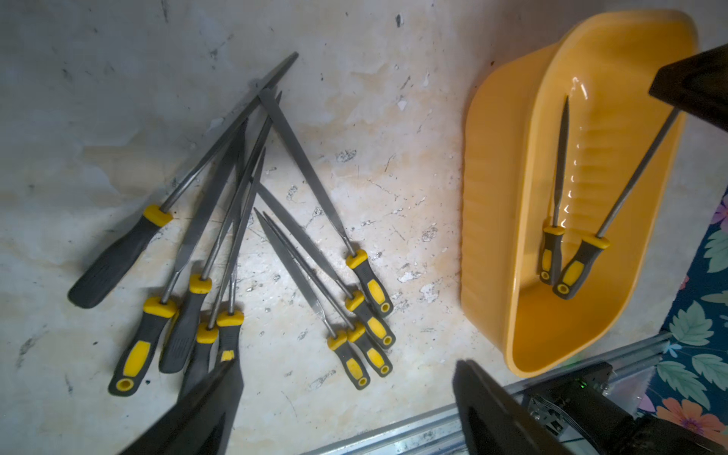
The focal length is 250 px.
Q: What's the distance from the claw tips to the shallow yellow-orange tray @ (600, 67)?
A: Approx. 11.7 inches.
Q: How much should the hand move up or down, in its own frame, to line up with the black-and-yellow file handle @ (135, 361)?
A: Down by 1.9 inches.
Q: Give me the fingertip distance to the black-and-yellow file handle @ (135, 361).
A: Approx. 5.8 inches.
